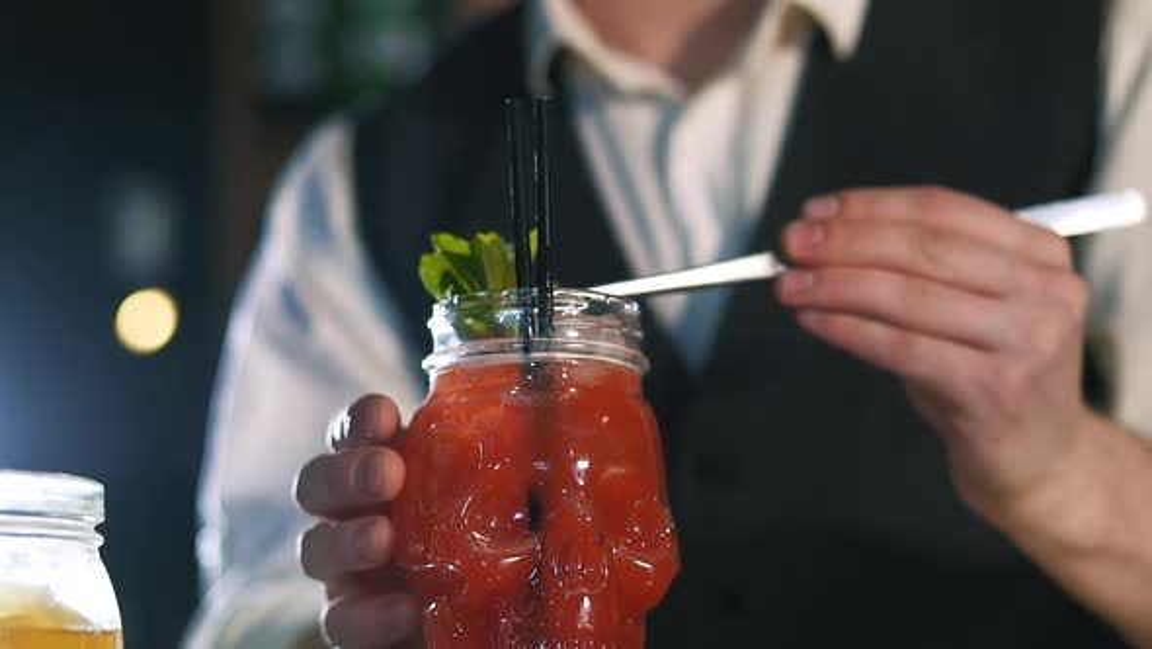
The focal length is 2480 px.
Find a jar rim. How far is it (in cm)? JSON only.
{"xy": [512, 319], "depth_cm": 78.8}
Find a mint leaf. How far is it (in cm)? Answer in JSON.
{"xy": [469, 264], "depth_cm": 82.2}
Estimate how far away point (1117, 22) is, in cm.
122.3
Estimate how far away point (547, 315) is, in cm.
78.5
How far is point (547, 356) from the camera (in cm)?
79.0
